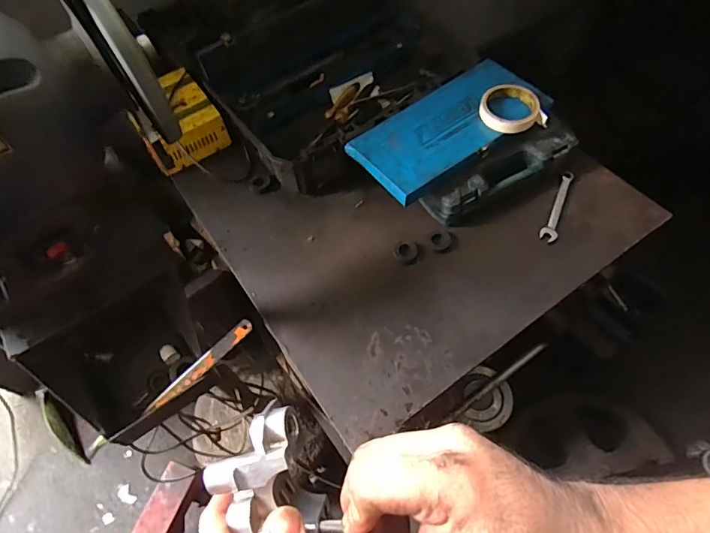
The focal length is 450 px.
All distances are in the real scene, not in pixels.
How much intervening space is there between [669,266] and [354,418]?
49.86 inches

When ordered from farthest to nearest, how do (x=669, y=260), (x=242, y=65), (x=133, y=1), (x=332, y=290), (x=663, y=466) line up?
(x=669, y=260)
(x=663, y=466)
(x=133, y=1)
(x=242, y=65)
(x=332, y=290)

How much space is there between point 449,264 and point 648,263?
1.023m

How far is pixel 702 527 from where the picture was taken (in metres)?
0.228

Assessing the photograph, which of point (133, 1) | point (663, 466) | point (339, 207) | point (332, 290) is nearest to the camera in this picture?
point (332, 290)

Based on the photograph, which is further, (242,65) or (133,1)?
(133,1)

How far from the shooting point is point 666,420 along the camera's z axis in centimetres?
131.0

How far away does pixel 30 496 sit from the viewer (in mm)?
1438

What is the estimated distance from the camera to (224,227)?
777 mm

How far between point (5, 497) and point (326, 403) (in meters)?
1.474

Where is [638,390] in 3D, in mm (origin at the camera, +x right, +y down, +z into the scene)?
(815, 357, 1301)

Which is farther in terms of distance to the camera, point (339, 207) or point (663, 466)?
point (663, 466)

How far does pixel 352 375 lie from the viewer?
62.7 centimetres

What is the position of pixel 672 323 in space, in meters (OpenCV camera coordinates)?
(0.964, 0.172, 1.372)

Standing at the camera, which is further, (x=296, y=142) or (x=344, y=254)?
(x=296, y=142)

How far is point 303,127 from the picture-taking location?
2.908 feet

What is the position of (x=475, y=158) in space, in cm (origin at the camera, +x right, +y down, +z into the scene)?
(18.8, -16.8, 70.5)

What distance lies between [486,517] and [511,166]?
0.636 metres

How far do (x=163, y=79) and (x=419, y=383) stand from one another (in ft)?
2.430

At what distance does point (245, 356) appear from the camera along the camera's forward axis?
1208 millimetres

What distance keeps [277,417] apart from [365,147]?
56.4cm

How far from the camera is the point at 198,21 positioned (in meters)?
1.078

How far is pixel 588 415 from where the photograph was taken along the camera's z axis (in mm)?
1250
